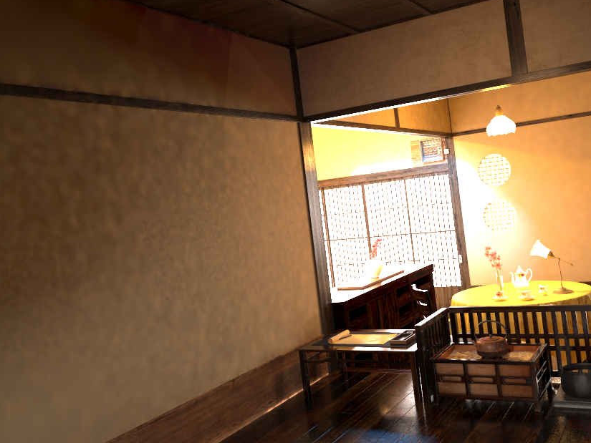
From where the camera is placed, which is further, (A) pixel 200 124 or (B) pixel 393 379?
(B) pixel 393 379

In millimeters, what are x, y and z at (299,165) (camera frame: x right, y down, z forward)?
(29, -439, 4969)

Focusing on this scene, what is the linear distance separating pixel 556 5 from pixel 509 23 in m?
0.31

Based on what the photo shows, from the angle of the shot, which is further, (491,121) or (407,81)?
(491,121)

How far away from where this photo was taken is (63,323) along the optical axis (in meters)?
3.04

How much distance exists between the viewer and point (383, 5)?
4.14 m

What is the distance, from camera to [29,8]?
3.00m

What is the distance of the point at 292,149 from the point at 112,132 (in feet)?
5.90

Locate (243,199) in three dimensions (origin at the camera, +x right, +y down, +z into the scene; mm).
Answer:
(-353, -151, 4311)

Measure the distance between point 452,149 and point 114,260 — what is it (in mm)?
6006

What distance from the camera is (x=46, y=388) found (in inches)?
116

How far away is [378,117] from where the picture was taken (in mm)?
6350

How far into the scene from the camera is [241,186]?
431 centimetres

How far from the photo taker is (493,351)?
3886 millimetres

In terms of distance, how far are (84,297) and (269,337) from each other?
63.3 inches

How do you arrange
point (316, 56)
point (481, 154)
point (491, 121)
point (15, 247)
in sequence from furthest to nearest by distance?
point (481, 154), point (491, 121), point (316, 56), point (15, 247)

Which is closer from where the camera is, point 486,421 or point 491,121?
point 486,421

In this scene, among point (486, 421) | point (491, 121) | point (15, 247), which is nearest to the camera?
point (15, 247)

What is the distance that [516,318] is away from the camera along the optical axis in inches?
169

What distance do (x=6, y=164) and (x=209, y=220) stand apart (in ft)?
4.55

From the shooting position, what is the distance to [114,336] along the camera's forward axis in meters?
3.29

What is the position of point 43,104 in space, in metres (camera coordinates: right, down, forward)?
(-1.19, -0.56, 3.03)

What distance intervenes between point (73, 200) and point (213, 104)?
1300 millimetres
